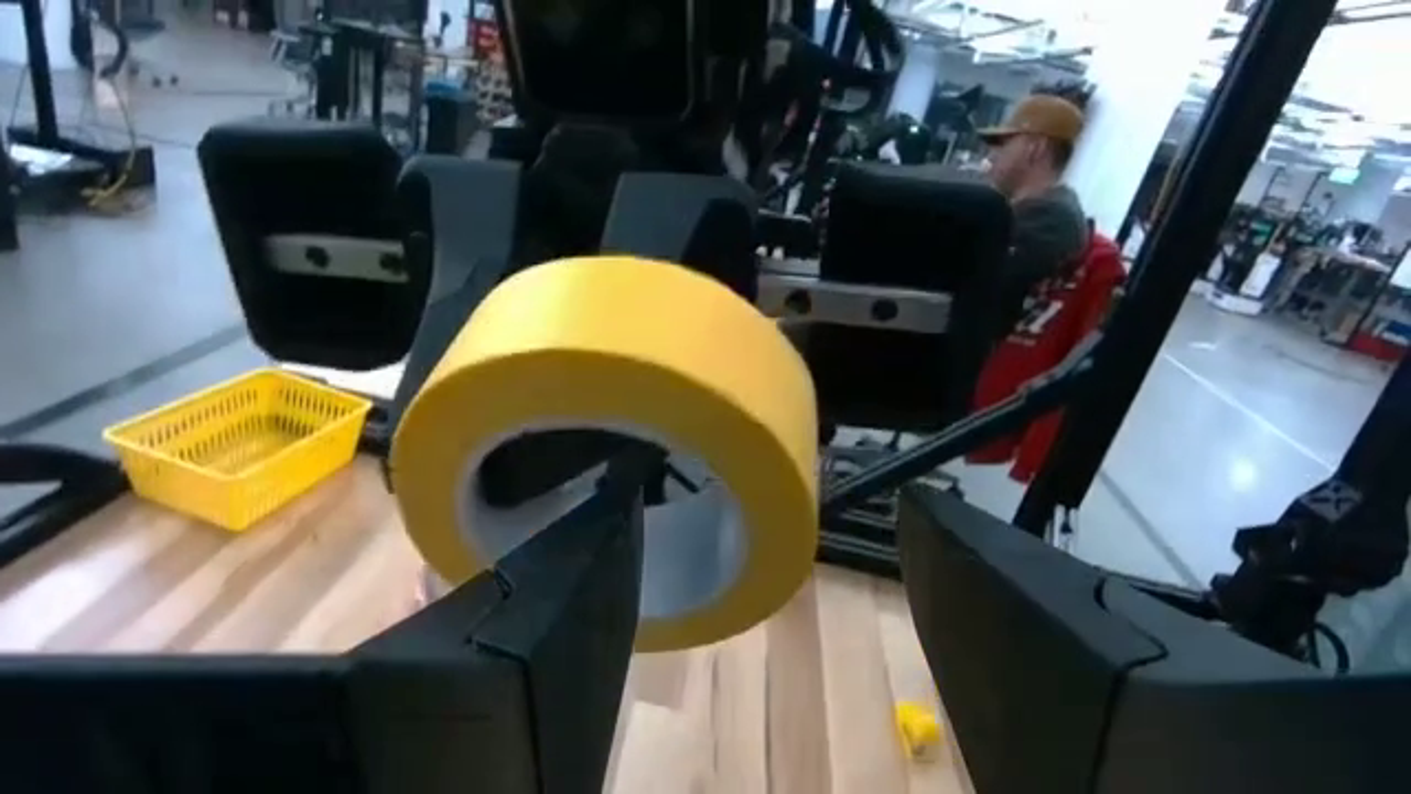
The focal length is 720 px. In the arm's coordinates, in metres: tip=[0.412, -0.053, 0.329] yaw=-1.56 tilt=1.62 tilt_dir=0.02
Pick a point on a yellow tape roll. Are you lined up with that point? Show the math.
Yellow tape roll: at (609, 342)
Where the gripper would land if lowered straight down: (763, 570)
Error right in the picture ≈ -0.030 m
Error up in the picture ≈ -0.009 m, after correcting for the viewing angle (in raw pixels, the point is above the landing spot)
Picture right, in the arm's axes = (cos(yaw), sin(yaw)) = (cos(-1.56), sin(-1.56)) = (0.011, -1.000)
Picture up, in the arm's axes = (-sin(yaw), cos(yaw)) = (1.000, 0.011)
Move = error right × picture right + error up × picture up = -0.030 × (0.011, -1.000) + (-0.009) × (1.000, 0.011) = (-0.009, 0.030) m
Target = tip + move = (0.412, -0.053) + (-0.009, 0.030) = (0.403, -0.023) m
Distance to move = √((-0.009)² + 0.030²) = 0.031 m
Lined up (within 0.02 m)? 0.031 ≥ 0.02, so no
